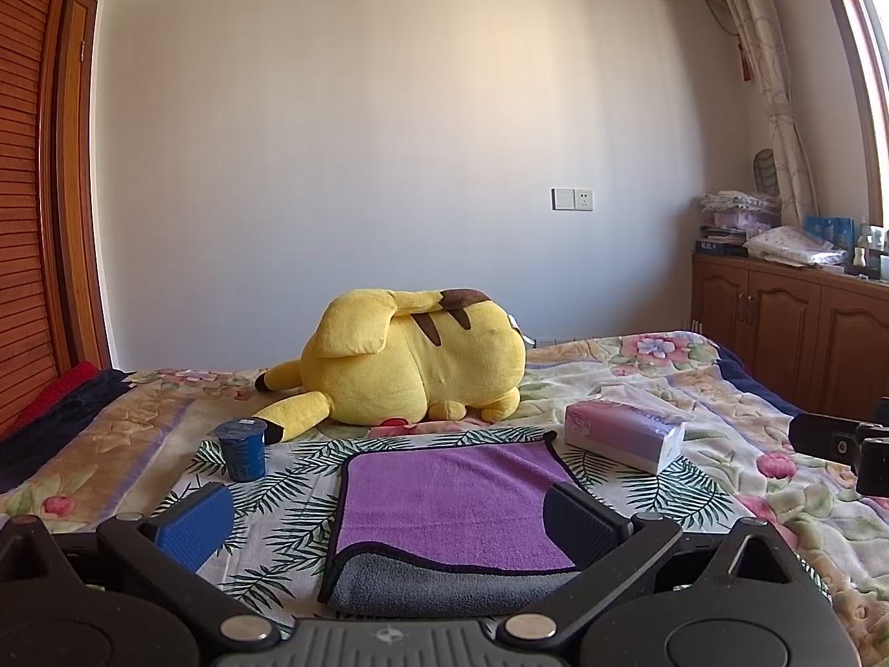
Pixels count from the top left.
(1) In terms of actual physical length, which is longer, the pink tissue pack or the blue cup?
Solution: pink tissue pack
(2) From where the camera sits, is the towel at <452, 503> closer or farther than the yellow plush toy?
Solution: closer
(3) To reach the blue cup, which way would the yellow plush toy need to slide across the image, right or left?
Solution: left
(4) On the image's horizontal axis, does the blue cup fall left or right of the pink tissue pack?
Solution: left
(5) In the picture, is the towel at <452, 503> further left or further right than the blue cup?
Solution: right
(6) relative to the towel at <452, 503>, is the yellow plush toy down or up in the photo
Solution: up
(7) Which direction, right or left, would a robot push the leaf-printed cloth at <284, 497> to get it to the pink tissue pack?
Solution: right
